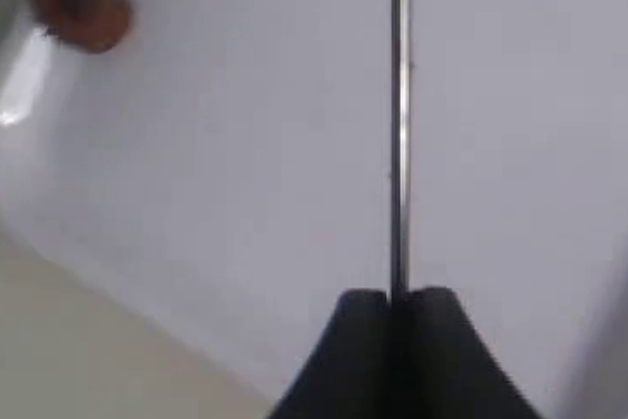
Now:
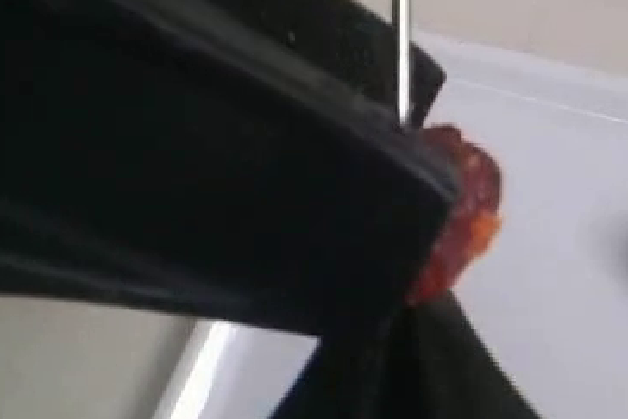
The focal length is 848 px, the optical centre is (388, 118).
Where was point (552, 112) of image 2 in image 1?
out of view
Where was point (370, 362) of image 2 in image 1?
on the gripper
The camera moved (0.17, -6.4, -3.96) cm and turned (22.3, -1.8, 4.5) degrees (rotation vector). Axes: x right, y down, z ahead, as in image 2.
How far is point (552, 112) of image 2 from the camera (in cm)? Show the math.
Match in image 1: out of view, so can't triangulate
Estimated depth ≈ 29.3 cm
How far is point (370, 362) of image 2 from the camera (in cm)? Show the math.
Match in image 1: it moves with the camera, so can't triangulate
Estimated depth ≈ 9.4 cm
